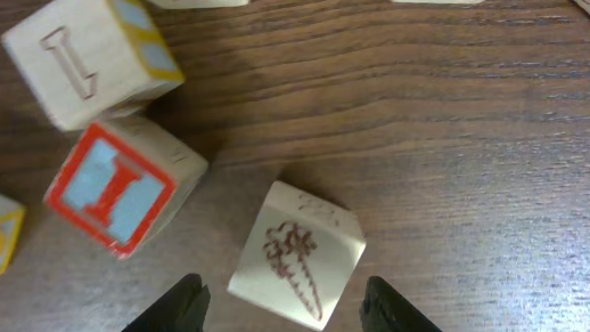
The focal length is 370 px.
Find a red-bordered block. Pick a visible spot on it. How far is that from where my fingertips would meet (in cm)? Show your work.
Where the fingertips would meet: at (280, 295), depth ≈ 9.5 cm
Red-bordered block: at (111, 189), depth ≈ 10.2 cm
Forward = object depth − fingertip depth = 10.2 − 9.5 = 0.7 cm
Right of the fingertips ≈ -4.7 cm
Down from the fingertips ≈ -2.6 cm
Distance = √(forward² + right² + down²) = √(0.7² + (-4.7)² + (-2.6)²) = 5.4 cm
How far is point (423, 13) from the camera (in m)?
0.118
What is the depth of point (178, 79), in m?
0.118
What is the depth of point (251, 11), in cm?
12.2
